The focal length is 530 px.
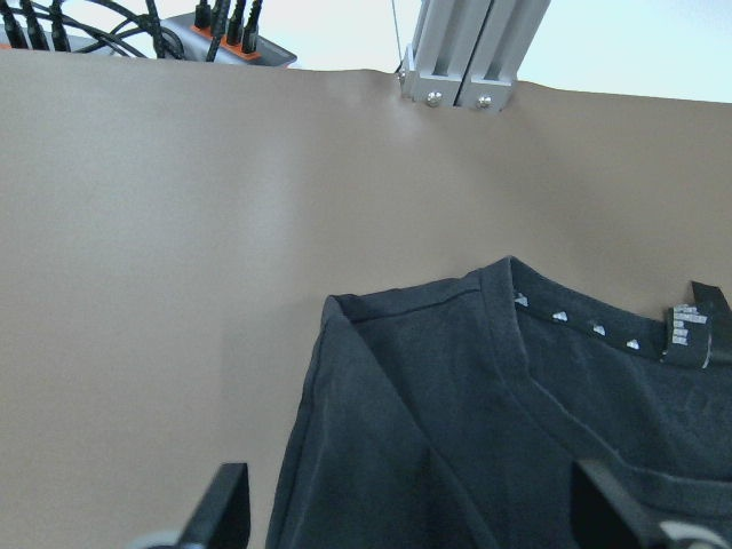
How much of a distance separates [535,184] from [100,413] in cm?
27.4

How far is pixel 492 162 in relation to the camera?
34.2 cm

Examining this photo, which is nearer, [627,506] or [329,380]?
[627,506]

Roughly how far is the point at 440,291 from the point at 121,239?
16.0cm

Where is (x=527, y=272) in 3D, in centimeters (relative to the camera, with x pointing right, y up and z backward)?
(8.8, 0.3, -29.0)

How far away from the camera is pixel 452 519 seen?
8.76 inches

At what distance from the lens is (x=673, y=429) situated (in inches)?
10.38

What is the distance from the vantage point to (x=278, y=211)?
291 mm

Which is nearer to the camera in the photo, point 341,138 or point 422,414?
point 422,414

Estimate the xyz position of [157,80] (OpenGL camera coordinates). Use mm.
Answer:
(-127, 119, -322)

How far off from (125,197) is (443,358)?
0.598 ft

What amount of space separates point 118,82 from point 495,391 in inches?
10.83

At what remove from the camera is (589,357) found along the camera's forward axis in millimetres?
276

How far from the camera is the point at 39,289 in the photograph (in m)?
0.24

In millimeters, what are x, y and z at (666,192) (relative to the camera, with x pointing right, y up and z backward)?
(202, 57, -358)

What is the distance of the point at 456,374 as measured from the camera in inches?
9.97

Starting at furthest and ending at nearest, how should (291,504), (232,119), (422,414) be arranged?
1. (232,119)
2. (422,414)
3. (291,504)

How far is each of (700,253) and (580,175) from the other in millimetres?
89

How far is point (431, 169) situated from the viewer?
32.9cm

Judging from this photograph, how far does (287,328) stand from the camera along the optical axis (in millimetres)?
256

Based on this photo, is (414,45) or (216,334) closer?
(216,334)

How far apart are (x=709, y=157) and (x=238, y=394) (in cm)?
36.8

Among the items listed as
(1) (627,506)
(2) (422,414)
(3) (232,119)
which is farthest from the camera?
(3) (232,119)
